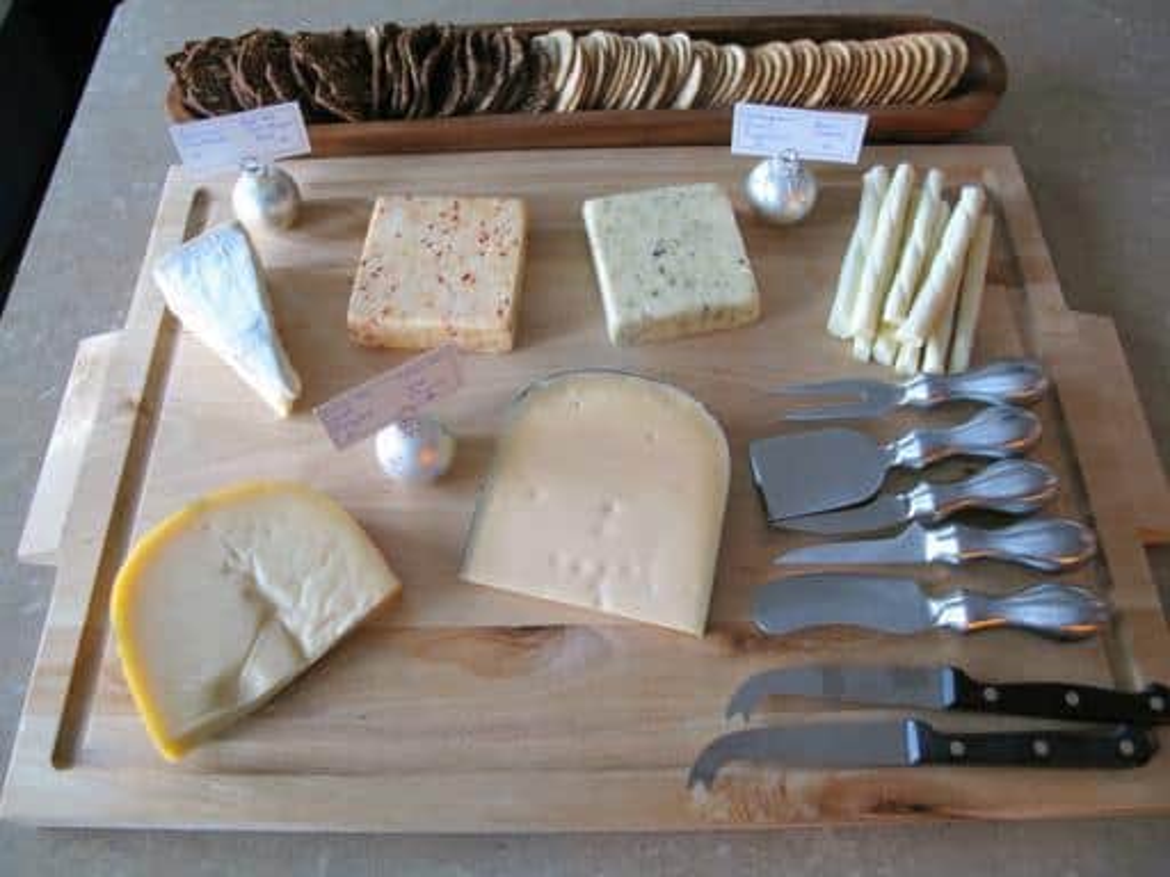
(1) Who's farther from the camera here, the pale semi-soft cheese at 238,604 or the pile of cheese sticks at 912,272?
(1) the pile of cheese sticks
(2) the pale semi-soft cheese
Solution: 1
(2) Give me the depth of the surface at 323,224.
(1) 30.0 inches
(2) 10.6 inches
(3) 6.3 inches
(4) 17.9 inches
Solution: 1
(3) From where the camera stands, is the cheese fork at 924,391 or the cheese knife at 922,747 closer?
(1) the cheese fork
(2) the cheese knife
Solution: 2
(4) I'm wondering how far the cheese fork at 924,391 is from the pale semi-soft cheese at 238,604.
(1) 14.7 inches
(2) 3.5 inches
(3) 9.1 inches
(4) 5.7 inches
Solution: 1
